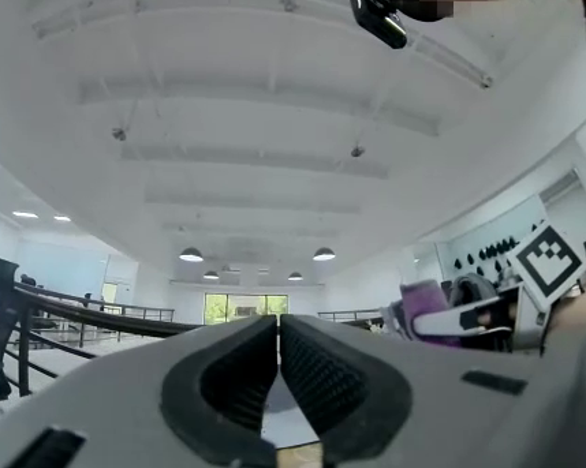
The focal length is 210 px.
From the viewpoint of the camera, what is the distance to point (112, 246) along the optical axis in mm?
3550

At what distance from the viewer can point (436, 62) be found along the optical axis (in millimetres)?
1694

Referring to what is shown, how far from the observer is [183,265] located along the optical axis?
596.1 cm

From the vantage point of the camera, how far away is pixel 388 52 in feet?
5.809

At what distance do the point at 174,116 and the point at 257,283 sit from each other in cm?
518.9

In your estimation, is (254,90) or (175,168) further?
(175,168)

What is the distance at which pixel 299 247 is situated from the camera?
641.6cm

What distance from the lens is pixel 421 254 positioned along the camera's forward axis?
4488 millimetres

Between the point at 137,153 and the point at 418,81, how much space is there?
4.702 meters

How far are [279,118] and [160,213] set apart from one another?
3.816m

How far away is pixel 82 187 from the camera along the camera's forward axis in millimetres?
2429

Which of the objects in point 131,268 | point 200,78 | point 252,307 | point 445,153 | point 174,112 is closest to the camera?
point 200,78

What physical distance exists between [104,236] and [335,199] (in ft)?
16.980

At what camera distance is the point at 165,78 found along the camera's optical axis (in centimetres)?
188.2

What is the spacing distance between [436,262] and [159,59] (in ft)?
20.772

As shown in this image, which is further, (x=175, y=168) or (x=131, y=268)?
(x=131, y=268)

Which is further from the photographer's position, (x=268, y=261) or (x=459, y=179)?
(x=268, y=261)

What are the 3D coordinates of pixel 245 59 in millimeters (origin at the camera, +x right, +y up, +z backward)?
(-524, 2026, -1848)

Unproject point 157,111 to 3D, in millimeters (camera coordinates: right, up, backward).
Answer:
(-1855, 1673, -2175)

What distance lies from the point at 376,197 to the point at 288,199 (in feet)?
6.939

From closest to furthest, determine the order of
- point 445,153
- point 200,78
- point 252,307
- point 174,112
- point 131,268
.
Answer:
point 200,78
point 174,112
point 445,153
point 131,268
point 252,307

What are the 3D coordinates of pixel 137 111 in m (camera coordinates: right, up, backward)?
(-2.293, 1.785, -2.214)

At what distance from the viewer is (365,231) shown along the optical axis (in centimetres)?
549.5
